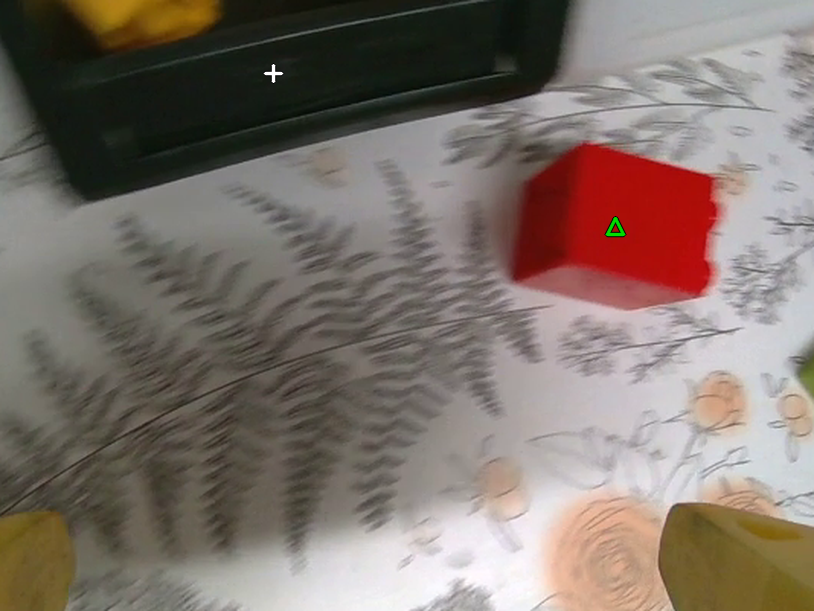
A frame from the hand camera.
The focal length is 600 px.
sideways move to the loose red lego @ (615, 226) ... right: 6.1 cm
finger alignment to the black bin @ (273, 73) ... left: 1.9 cm, then up: 6.4 cm
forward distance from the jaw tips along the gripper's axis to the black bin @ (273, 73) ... 6.6 cm
